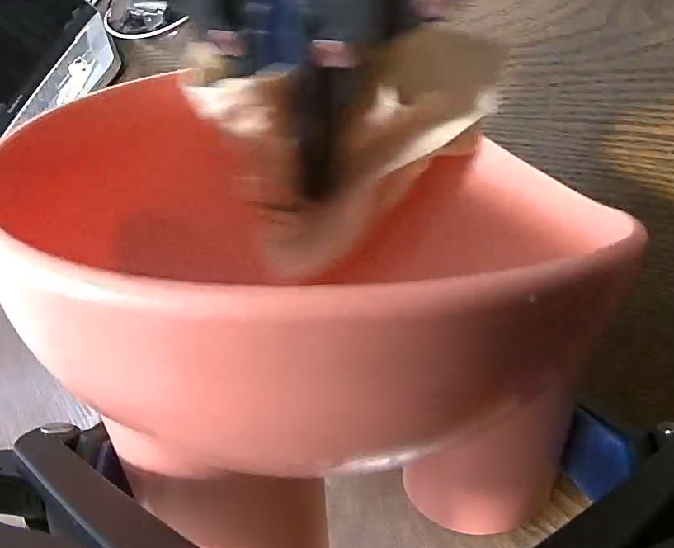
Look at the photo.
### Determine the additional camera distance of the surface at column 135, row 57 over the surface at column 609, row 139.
approximately 345 mm

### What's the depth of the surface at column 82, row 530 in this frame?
approximately 69 mm

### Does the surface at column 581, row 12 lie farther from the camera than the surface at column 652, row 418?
yes

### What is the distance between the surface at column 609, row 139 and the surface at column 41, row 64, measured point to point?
approximately 754 mm

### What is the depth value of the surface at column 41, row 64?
approximately 721 mm

